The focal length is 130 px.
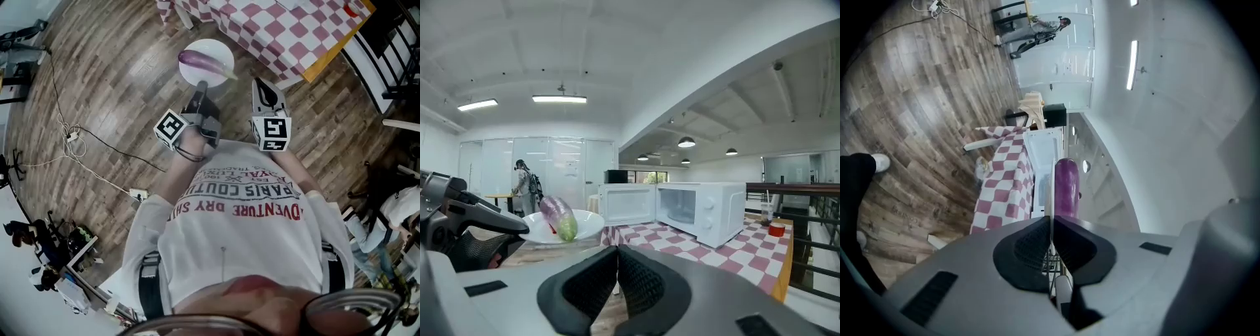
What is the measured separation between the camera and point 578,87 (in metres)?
3.082

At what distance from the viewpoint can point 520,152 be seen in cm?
307.6

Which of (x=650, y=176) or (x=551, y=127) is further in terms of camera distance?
(x=650, y=176)

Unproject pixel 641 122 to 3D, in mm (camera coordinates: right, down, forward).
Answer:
(262, -1052, 2858)

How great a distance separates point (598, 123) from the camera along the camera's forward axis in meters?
3.973

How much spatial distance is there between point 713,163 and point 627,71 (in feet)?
15.892

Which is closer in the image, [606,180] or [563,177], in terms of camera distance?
[606,180]

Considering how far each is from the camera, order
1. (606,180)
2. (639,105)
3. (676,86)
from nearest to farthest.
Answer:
1. (676,86)
2. (606,180)
3. (639,105)

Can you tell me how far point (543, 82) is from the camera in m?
2.581

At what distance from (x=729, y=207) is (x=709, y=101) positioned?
152.42 inches

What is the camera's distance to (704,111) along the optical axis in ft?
11.721

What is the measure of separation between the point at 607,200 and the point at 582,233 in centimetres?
51.3

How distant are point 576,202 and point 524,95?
363.0 cm

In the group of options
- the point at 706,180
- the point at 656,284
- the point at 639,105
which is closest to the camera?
the point at 656,284

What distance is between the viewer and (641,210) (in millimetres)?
734

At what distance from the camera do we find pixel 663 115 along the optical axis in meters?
2.160

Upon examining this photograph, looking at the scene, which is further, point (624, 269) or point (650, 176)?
point (650, 176)

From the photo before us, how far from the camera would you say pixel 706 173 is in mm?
5297

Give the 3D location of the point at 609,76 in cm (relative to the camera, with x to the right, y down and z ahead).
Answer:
(-47.6, -234.2, 287.2)

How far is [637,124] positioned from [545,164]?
287.9 centimetres

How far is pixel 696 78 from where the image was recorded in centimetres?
142.1

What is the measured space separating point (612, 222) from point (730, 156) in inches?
223.95

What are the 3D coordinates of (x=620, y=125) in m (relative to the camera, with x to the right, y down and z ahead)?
(-0.310, -1.435, 4.188)
